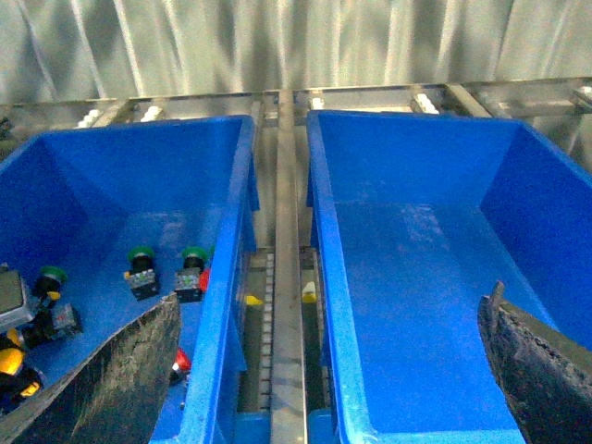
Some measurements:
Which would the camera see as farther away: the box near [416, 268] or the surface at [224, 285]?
The box near [416, 268].
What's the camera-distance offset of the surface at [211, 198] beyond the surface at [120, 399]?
Approximately 60.6 cm.
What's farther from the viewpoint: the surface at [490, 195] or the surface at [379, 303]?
The surface at [490, 195].
